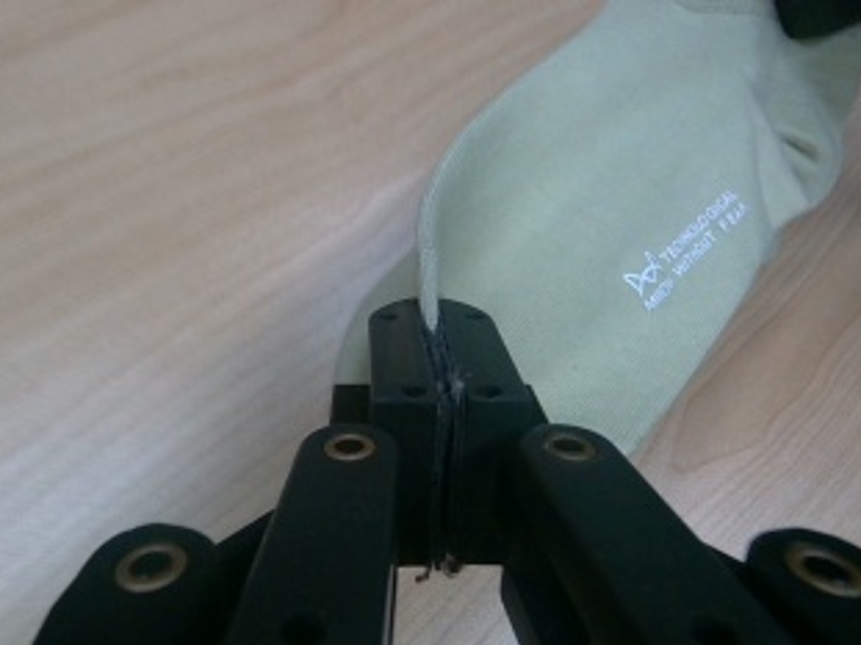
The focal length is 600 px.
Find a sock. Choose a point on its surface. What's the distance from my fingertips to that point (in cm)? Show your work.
Where the fingertips would meet: pixel (422, 367), depth ≈ 11.2 cm
Sock: pixel (627, 175), depth ≈ 13.1 cm
Ahead = object depth − fingertip depth = 13.1 − 11.2 = 1.9 cm
Right of the fingertips ≈ 4.7 cm
Down from the fingertips ≈ -4.1 cm
Straight-line distance = √(ahead² + right² + down²) = √(1.9² + 4.7² + (-4.1)²) = 6.5 cm
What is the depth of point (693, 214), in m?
0.129
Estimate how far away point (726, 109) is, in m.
0.149
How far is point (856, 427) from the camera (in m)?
0.187
